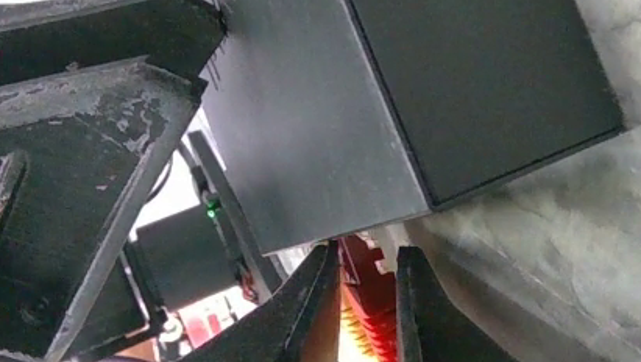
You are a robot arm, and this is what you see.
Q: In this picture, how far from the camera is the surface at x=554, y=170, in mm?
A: That's 88 mm.
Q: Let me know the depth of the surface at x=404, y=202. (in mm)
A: Around 71 mm.
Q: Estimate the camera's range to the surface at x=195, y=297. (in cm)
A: It's about 45.4 cm away.
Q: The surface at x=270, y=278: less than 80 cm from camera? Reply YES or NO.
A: YES
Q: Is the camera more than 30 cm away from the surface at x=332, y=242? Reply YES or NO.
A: NO
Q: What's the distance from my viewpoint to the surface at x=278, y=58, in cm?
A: Approximately 10.1 cm.
